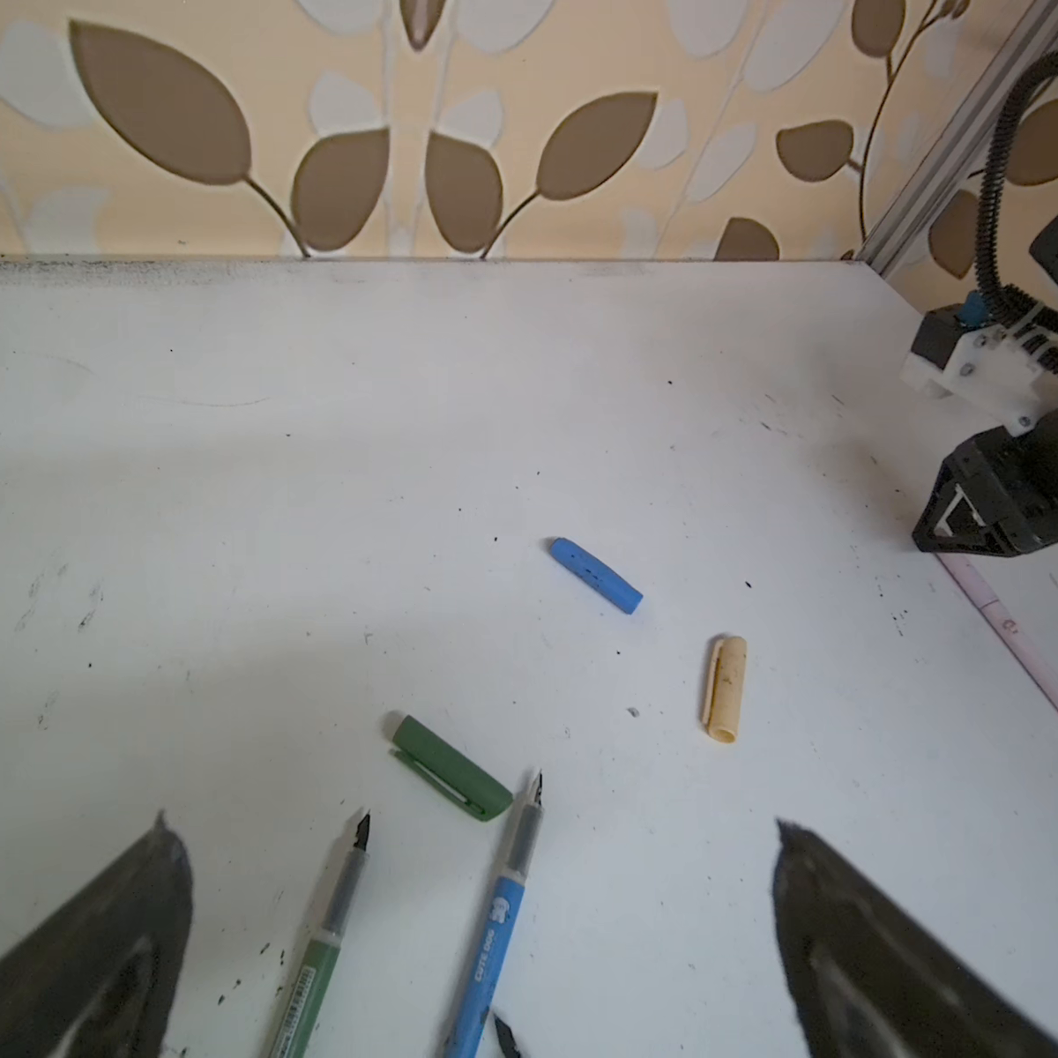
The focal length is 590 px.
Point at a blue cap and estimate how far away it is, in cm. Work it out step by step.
Position in the image: (596, 574)
Endpoints: (548, 538), (637, 606)
Span in pixels = sqrt((637 - 548)**2 + (606 - 538)**2) = 112 px
Real span ~ 6.1 cm
Distance from the camera = focal length * real span / span in pixels = 590 * 6.1 / 112 = 32.1 cm
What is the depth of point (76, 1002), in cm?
6.9
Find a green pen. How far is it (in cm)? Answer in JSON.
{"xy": [329, 924], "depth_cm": 21.8}
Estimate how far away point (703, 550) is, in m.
0.377
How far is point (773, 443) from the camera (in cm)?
45.6
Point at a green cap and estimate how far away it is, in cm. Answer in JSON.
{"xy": [450, 768], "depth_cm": 25.7}
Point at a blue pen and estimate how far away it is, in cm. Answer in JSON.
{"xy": [499, 915], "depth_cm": 22.9}
